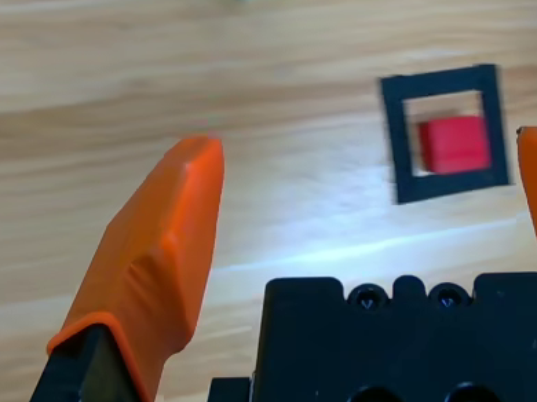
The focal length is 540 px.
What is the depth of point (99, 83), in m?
0.407
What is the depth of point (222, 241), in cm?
41.8
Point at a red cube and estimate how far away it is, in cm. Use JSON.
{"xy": [455, 145], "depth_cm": 40.8}
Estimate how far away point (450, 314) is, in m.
0.076
